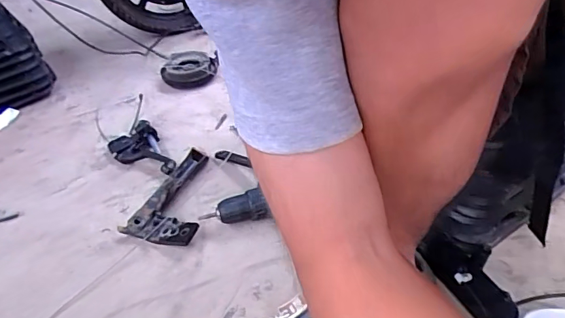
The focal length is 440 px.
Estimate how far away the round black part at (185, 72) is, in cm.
100.1
